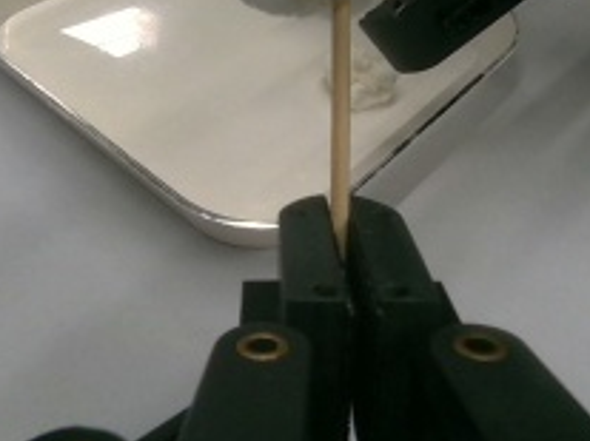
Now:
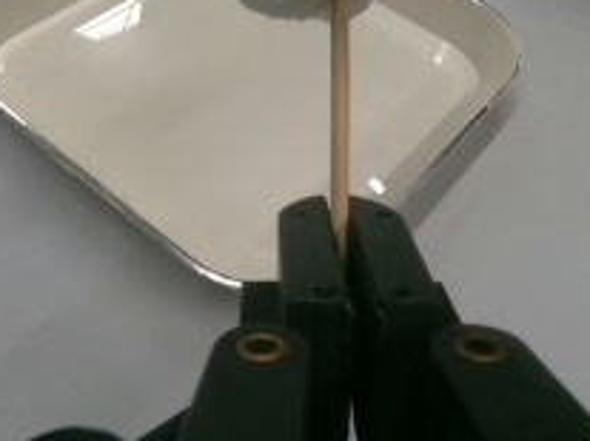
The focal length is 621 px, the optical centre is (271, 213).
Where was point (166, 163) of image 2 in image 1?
[167, 123]
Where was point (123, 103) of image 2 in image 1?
[127, 70]
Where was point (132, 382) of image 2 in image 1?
[124, 319]
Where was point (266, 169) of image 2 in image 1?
[265, 131]
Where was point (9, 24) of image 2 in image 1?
out of view
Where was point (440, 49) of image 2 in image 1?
hidden
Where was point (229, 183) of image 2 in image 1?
[228, 142]
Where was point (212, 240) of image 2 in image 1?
[209, 192]
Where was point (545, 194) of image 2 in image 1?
[545, 162]
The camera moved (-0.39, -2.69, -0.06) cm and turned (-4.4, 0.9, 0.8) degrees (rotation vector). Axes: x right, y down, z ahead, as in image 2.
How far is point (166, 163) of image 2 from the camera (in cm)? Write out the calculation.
In image 1: (167, 123)
Lens distortion: small
Corrected for the turn = (167, 123) rotated by (4.4, -0.9, -0.8) degrees = (154, 75)
Parallax in y = 75 - 163 = -88 px
Pixels from centre = 75 - 213 = -138 px
Depth = (focal length * move down - pixels from centre * move ahead) / parallax = (621 * (-2.69) - (-138) * (-0.06)) / (-88) = (-1670.49 - 8.28) / (-88) = -1678.77 / (-88) = 19.1 cm
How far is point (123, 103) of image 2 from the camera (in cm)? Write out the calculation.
In image 1: (127, 70)
Lens distortion: small
Corrected for the turn = (127, 70) rotated by (4.4, -0.9, -0.8) degrees = (111, 20)
Parallax in y = 20 - 103 = -83 px
Pixels from centre = 20 - 213 = -193 px
Depth = (focal length * move down - pixels from centre * move ahead) / parallax = (621 * (-2.69) - (-193) * (-0.06)) / (-83) = (-1670.49 - 11.58) / (-83) = -1682.07 / (-83) = 20.3 cm
